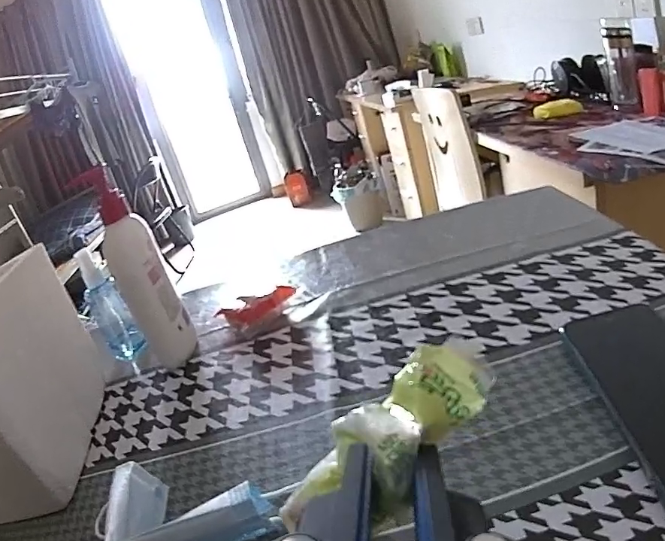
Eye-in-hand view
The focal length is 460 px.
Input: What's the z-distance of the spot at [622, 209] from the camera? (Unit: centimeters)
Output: 57.6
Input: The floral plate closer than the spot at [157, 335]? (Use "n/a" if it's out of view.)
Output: n/a
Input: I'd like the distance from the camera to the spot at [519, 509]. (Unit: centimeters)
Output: 19.3
